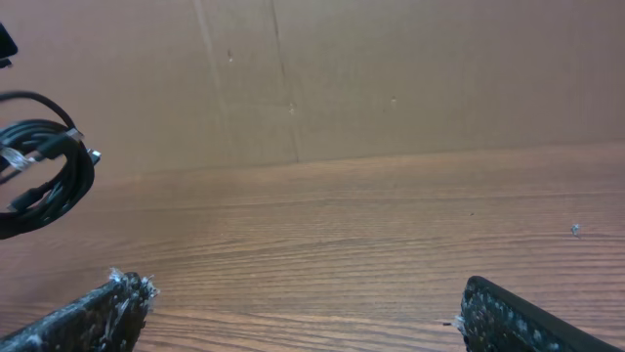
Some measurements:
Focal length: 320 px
point x=565, y=22 distance to camera: 481 mm
point x=21, y=249 camera distance: 517 mm
farther from lens, point x=442, y=196 or point x=407, y=294: Point x=442, y=196
proximity winner point x=518, y=43 vs point x=420, y=313: Point x=420, y=313
point x=462, y=55 observed depth: 525 mm
